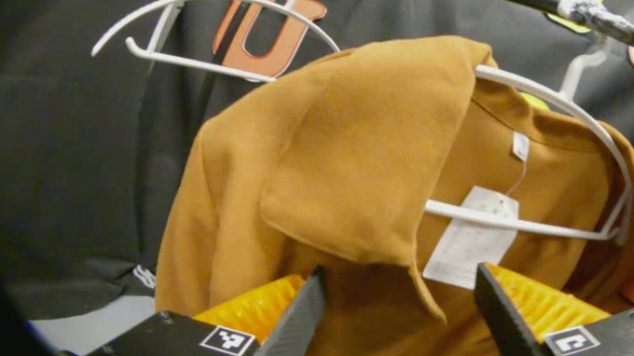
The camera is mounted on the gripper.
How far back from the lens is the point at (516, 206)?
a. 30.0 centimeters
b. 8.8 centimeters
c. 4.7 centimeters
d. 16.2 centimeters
d
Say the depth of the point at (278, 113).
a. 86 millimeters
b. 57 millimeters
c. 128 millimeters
c
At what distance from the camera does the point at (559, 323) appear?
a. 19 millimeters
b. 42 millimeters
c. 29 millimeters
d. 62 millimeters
d
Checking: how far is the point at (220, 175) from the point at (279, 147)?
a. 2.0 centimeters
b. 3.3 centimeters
b
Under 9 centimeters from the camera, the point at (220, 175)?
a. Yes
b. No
b
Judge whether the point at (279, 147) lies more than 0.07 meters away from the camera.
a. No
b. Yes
b
